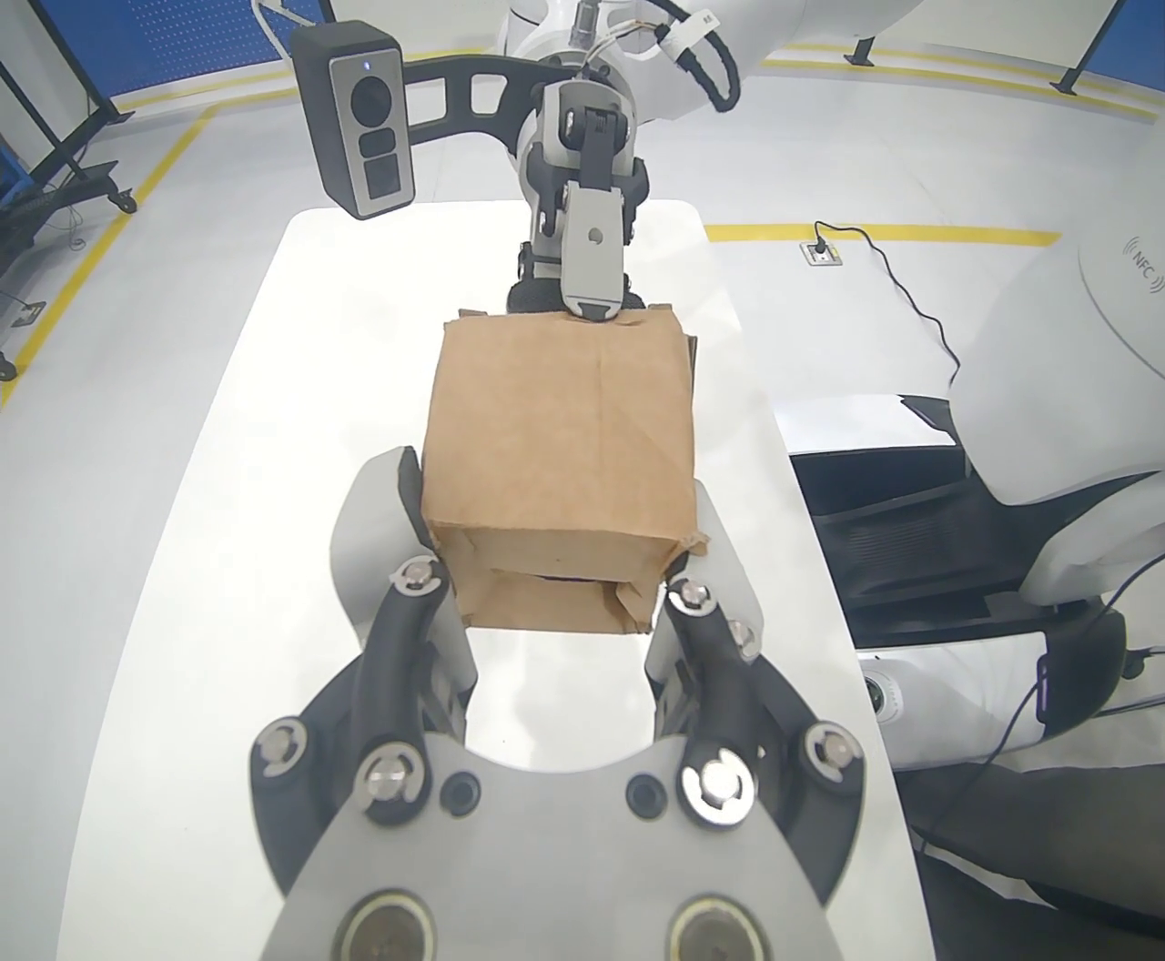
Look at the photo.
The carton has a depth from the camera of 11.0 centimetres.
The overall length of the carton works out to 9.9 centimetres.
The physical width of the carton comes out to 6.7 centimetres.
